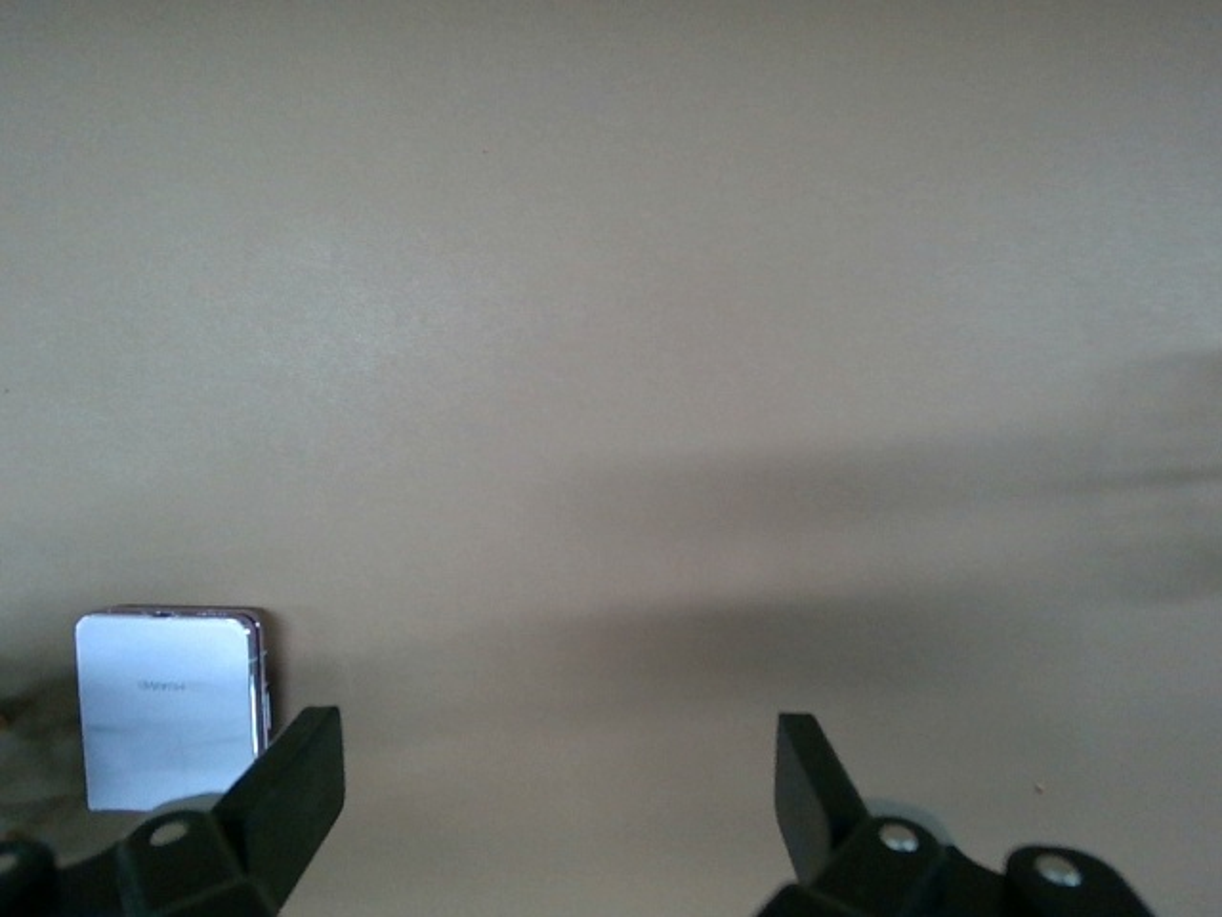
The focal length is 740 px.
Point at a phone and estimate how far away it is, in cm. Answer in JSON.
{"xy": [172, 677], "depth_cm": 29.9}
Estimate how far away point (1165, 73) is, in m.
0.29
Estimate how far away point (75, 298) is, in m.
0.30
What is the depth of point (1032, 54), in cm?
29.0
